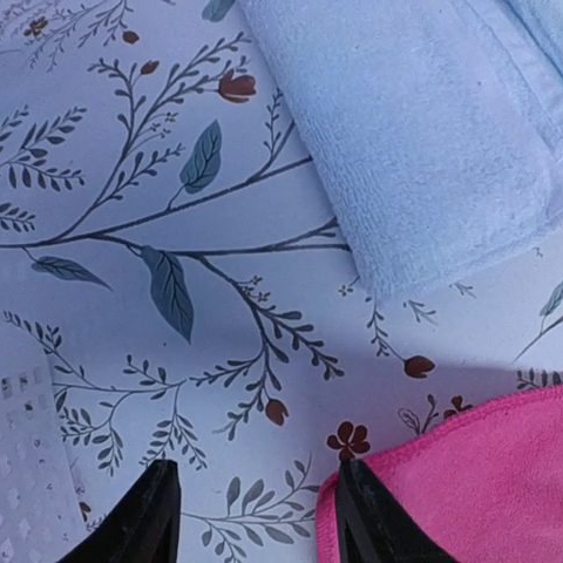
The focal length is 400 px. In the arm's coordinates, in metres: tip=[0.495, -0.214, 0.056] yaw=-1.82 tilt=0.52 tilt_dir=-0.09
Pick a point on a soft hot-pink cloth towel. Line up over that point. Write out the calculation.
Soft hot-pink cloth towel: pixel (524, 477)
Where the gripper would land: (270, 421)
Gap right in the image ≈ 0.112 m
Gap up in the image ≈ -0.035 m
Image right, in the arm's axes = (cos(yaw), sin(yaw)) = (cos(-1.82), sin(-1.82)) = (-0.247, -0.969)
Image up, in the arm's axes = (-sin(yaw), cos(yaw)) = (0.969, -0.247)
Move = gap right × image right + gap up × image up = 0.112 × (-0.247, -0.969) + (-0.035) × (0.969, -0.247) = (-0.062, -0.100) m
Goal = tip + move = (0.495, -0.214) + (-0.062, -0.100) = (0.433, -0.314) m
Distance to move = √((-0.062)² + (-0.100)²) = 0.118 m
Lined up to begin with (within 0.02 m)? 0.118 ≥ 0.02, so no
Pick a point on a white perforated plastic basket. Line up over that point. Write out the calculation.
White perforated plastic basket: pixel (4, 460)
Where the gripper would land: (270, 421)
Gap right in the image ≈ -0.079 m
Gap up in the image ≈ -0.005 m
Image right, in the arm's axes = (cos(yaw), sin(yaw)) = (cos(-1.82), sin(-1.82)) = (-0.247, -0.969)
Image up, in the arm's axes = (-sin(yaw), cos(yaw)) = (0.969, -0.247)
Move = gap right × image right + gap up × image up = -0.079 × (-0.247, -0.969) + (-0.005) × (0.969, -0.247) = (0.015, 0.078) m
Goal = tip + move = (0.495, -0.214) + (0.015, 0.078) = (0.510, -0.136) m
Distance to move = √(0.015² + 0.078²) = 0.079 m
Lined up to begin with (within 0.02 m)? 0.079 ≥ 0.02, so no
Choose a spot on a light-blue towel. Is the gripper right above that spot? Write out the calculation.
Light-blue towel: pixel (454, 147)
Where the gripper would land: (270, 421)
Gap right in the image ≈ 0.065 m
Gap up in the image ≈ 0.097 m
Image right, in the arm's axes = (cos(yaw), sin(yaw)) = (cos(-1.82), sin(-1.82)) = (-0.247, -0.969)
Image up, in the arm's axes = (-sin(yaw), cos(yaw)) = (0.969, -0.247)
Move = gap right × image right + gap up × image up = 0.065 × (-0.247, -0.969) + 0.097 × (0.969, -0.247) = (0.078, -0.087) m
Goal = tip + move = (0.495, -0.214) + (0.078, -0.087) = (0.573, -0.301) m
Distance to move = √(0.078² + (-0.087)²) = 0.117 m
Lined up (within 0.02 m)? 0.117 ≥ 0.02, so no
